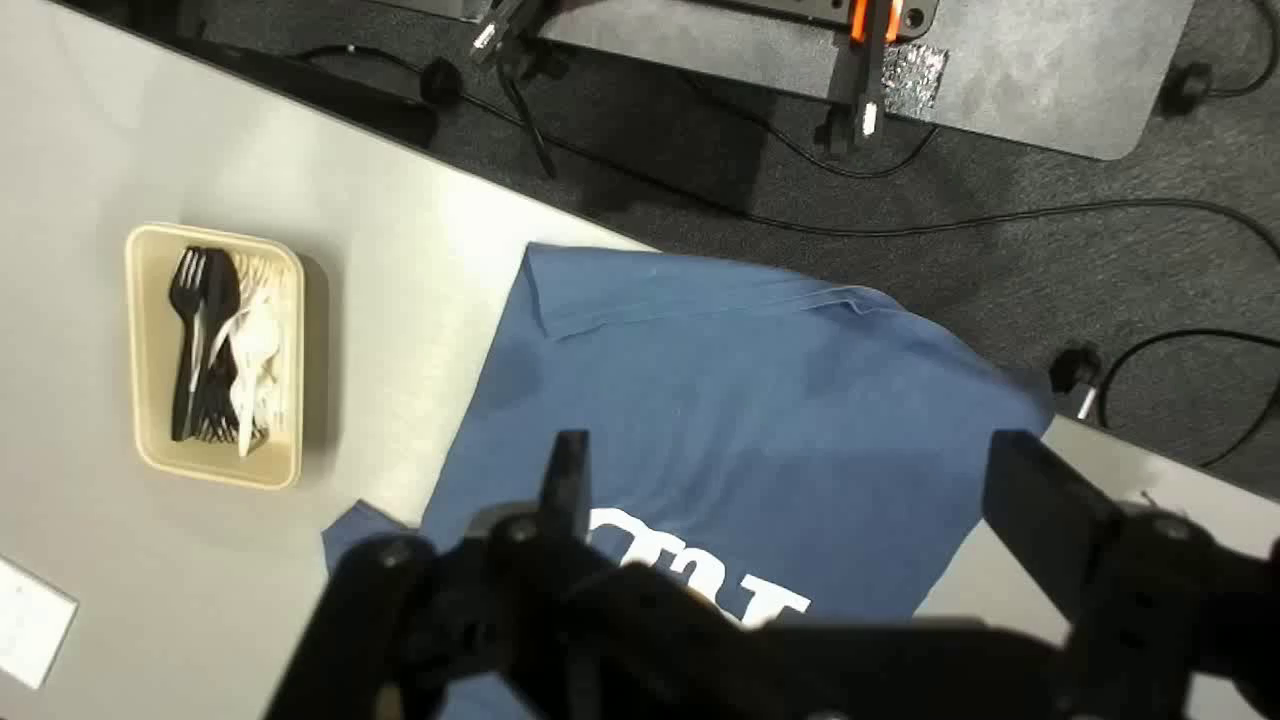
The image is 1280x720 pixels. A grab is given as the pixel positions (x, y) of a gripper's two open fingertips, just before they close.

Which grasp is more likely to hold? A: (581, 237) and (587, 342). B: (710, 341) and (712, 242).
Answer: A

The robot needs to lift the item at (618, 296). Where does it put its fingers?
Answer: [[597, 235], [603, 339]]

